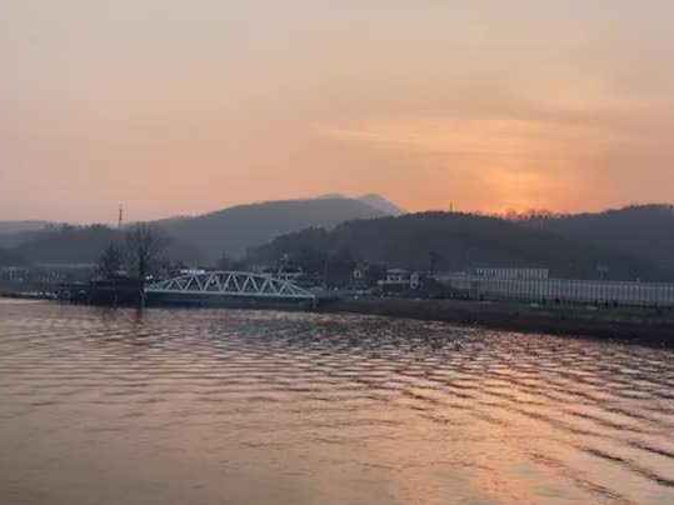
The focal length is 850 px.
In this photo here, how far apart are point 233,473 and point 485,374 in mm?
16451

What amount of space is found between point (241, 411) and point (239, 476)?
18.2 feet

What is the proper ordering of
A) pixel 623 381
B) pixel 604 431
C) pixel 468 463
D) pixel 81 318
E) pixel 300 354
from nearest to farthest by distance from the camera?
pixel 468 463 < pixel 604 431 < pixel 623 381 < pixel 300 354 < pixel 81 318

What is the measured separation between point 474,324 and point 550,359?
3419 cm

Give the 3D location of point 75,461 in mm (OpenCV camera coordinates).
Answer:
(-4198, 3367, 13465)

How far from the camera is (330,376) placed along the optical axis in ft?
85.3

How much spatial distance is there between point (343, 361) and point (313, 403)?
11.1 meters

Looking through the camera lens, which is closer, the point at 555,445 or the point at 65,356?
the point at 555,445

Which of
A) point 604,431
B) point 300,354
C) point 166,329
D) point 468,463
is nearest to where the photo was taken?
point 468,463

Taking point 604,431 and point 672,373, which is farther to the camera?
point 672,373

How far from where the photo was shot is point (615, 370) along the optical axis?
30855 millimetres

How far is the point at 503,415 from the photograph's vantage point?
19.5 metres

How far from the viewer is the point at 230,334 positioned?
4582 centimetres

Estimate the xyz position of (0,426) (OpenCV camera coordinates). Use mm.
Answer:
(-6386, 3315, 15853)

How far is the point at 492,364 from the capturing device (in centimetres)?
3222

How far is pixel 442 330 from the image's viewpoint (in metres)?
58.4

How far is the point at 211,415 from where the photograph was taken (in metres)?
17.9

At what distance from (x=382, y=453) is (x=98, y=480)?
16.3 ft

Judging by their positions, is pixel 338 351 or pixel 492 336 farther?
pixel 492 336

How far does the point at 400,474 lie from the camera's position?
13.4m

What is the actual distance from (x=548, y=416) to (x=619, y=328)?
3781 centimetres

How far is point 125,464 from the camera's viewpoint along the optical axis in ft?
44.1

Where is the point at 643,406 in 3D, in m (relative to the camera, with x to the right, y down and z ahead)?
(7.59, 3.83, 21.43)
